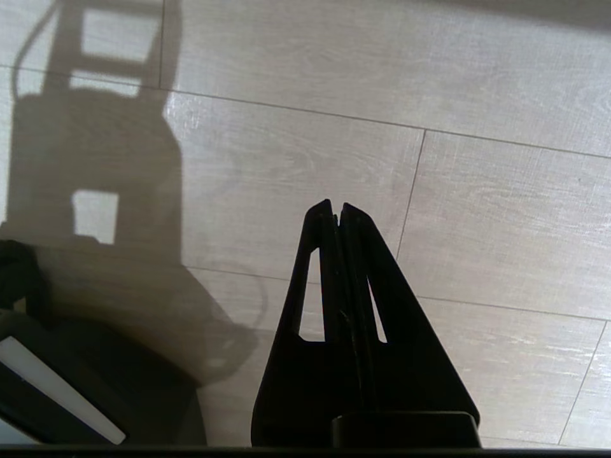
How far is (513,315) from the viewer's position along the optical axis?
0.517 metres

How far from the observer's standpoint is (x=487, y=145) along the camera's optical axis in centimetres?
45.6

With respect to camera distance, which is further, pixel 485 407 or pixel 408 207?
pixel 485 407

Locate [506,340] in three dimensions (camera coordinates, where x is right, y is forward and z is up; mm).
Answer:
(260, 527, -144)

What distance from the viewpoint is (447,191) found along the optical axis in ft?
1.540

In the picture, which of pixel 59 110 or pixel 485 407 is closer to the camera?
pixel 59 110

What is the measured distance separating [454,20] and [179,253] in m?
0.395

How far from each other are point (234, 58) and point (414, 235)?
281 millimetres

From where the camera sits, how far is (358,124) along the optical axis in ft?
1.466

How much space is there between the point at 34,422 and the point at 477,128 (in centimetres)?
47.4

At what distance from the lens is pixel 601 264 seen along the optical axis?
50.1 cm

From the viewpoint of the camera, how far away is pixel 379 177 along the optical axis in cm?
46.4

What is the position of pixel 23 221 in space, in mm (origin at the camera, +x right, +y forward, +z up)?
(-327, 470, 9)

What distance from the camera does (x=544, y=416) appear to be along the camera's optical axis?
22.23 inches

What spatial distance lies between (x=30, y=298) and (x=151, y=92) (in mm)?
264

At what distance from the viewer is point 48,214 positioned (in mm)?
468

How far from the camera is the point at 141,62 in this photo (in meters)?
0.425

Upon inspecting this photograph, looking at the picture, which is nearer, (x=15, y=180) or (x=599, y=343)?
(x=15, y=180)

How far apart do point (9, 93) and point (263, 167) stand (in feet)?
0.917

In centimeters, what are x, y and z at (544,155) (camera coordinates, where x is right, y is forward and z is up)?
(27.0, 46.0, 8.3)

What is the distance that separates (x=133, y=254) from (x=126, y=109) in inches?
6.54
